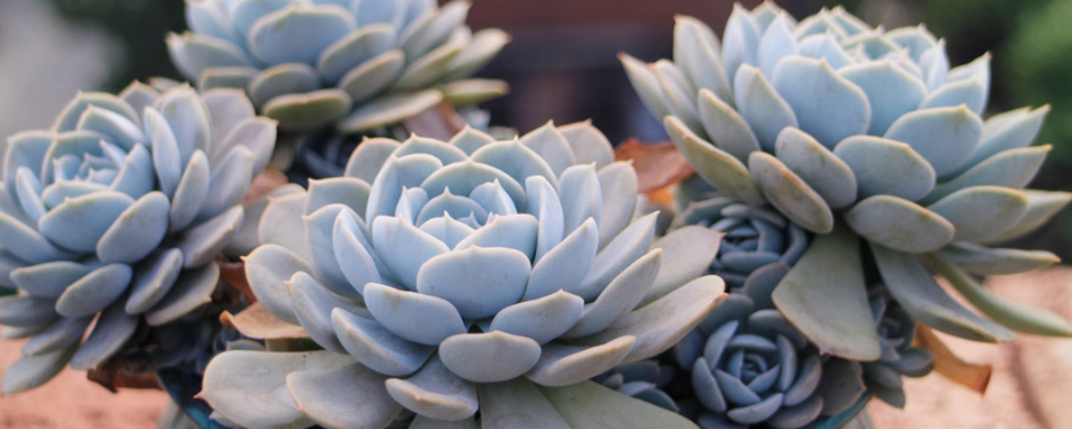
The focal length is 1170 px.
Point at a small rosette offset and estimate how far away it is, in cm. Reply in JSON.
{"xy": [894, 351], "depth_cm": 35.1}
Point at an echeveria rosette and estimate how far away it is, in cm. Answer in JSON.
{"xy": [745, 236], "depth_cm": 35.7}
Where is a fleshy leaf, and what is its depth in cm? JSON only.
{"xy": [831, 298], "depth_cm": 34.0}
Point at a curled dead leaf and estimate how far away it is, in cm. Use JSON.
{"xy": [260, 323], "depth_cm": 32.8}
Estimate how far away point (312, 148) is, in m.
0.413
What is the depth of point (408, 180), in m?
0.309
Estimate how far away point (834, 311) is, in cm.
33.6
